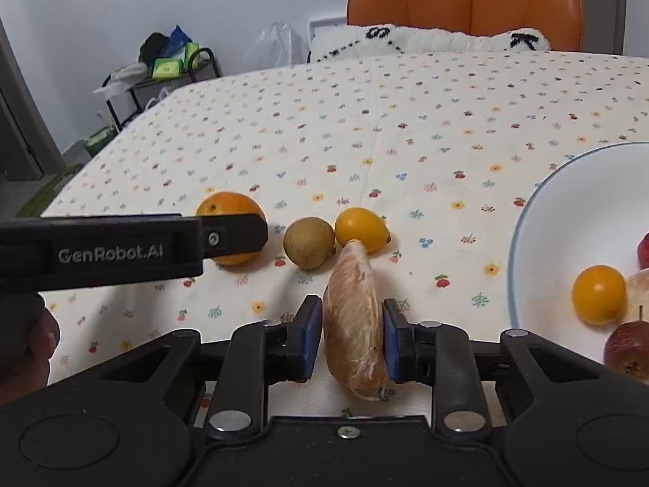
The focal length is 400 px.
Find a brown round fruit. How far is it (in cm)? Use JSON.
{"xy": [308, 240], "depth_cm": 20.1}
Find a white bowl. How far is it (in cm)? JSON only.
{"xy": [596, 206], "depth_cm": 17.4}
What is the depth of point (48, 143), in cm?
211.3
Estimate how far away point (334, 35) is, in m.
0.750
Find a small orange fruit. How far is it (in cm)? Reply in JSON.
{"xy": [599, 293], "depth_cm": 13.5}
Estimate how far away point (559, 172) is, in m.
0.174
